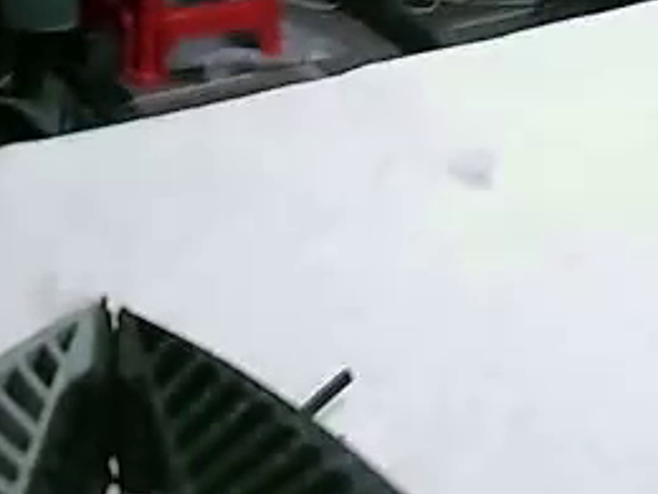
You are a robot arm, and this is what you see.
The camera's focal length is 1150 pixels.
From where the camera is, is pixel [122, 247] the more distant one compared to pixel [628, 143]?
No.
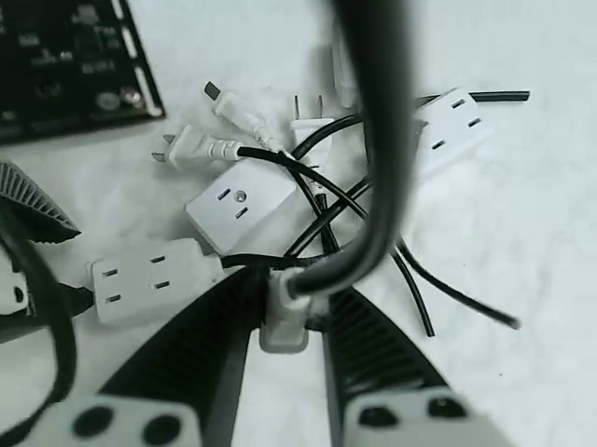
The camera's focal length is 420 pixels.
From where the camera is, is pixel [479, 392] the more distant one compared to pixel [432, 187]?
No.
